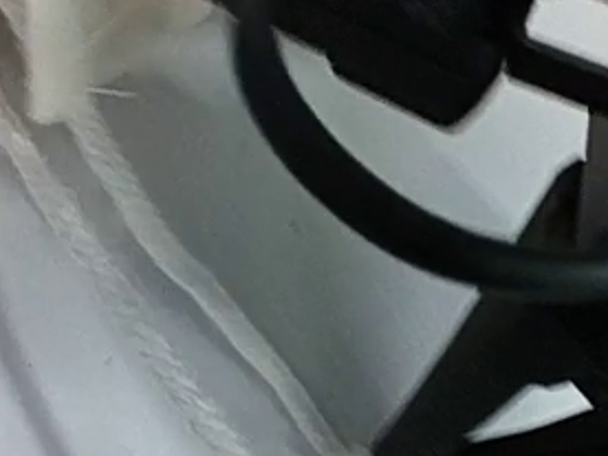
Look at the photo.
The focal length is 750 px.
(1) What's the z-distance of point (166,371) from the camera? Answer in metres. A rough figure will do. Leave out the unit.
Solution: 0.16
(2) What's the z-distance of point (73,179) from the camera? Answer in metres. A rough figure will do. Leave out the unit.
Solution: 0.17
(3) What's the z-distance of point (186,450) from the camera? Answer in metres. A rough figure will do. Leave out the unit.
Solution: 0.15
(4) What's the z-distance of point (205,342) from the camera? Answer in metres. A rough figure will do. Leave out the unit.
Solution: 0.16
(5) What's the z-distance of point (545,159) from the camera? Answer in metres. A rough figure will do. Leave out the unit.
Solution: 0.23
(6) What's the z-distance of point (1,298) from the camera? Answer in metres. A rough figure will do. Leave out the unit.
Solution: 0.15
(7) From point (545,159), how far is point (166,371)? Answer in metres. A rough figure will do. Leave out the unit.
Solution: 0.14
